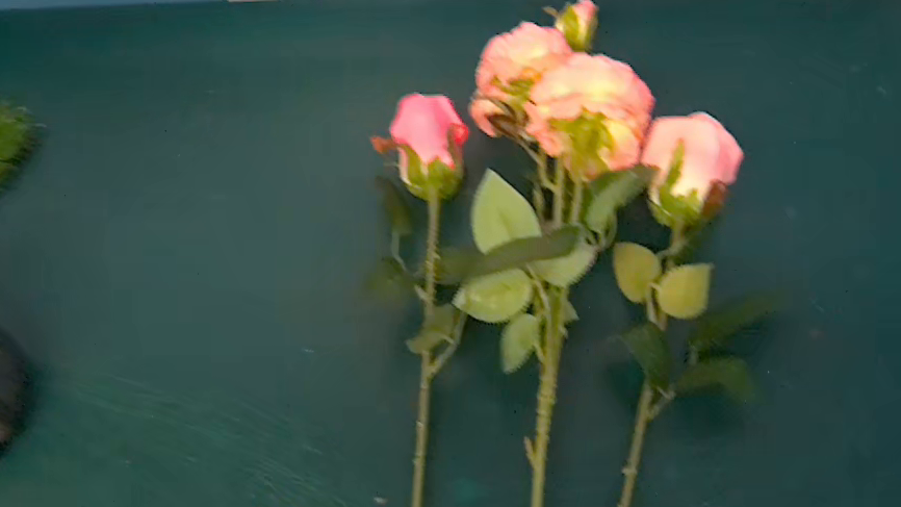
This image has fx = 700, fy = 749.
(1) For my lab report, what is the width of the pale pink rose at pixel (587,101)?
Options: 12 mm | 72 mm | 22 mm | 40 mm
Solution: 72 mm
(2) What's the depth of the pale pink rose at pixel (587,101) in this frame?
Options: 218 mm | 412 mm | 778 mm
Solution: 412 mm
